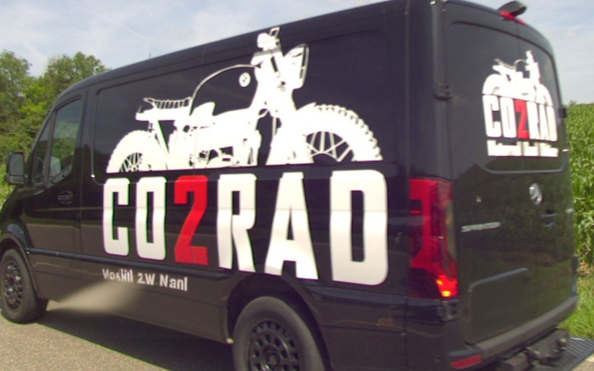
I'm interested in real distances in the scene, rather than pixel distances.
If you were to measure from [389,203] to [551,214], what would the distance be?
776 mm

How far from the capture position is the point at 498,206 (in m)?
2.54

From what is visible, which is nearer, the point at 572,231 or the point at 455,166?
the point at 572,231

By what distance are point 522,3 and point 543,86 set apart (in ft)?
1.21

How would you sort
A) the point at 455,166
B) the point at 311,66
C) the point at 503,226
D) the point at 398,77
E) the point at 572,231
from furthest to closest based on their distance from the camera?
the point at 311,66 > the point at 398,77 > the point at 455,166 > the point at 503,226 > the point at 572,231

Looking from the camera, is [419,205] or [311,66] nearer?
[419,205]

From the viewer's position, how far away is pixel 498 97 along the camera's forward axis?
102 inches

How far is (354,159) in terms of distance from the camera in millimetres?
3095

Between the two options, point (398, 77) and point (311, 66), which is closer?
point (398, 77)

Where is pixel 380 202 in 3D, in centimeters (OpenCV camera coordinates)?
(42, 8, 294)

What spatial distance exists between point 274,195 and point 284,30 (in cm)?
100

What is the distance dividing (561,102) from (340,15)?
1.26 metres

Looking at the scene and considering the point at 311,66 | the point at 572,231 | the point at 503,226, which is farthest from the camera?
the point at 311,66

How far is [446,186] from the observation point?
271 cm

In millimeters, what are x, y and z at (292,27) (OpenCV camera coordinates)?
(-20, -932, 3609)

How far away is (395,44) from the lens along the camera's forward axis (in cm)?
298

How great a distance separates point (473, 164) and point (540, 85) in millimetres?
427

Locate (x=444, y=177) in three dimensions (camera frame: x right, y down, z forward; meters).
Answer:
(0.68, -0.04, 2.73)

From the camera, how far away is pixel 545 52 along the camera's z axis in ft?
7.94

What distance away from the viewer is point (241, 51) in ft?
12.4

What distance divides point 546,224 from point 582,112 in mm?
457

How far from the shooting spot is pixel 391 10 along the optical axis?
2.93 meters

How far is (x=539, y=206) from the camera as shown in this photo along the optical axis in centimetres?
243
